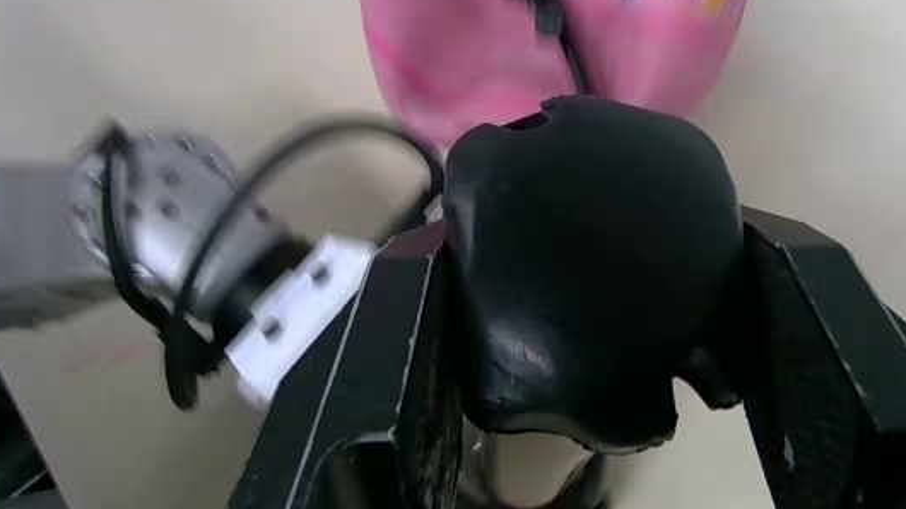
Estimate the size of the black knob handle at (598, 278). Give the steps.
Actual size ≈ 4.6 cm
Opposite edges: (580, 96), (616, 451)
Size in pixels = sqrt((616 - 580)^2 + (451 - 96)^2) = 357 px
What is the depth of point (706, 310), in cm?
7.5
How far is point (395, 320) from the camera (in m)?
0.067
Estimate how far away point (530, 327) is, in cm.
7.1
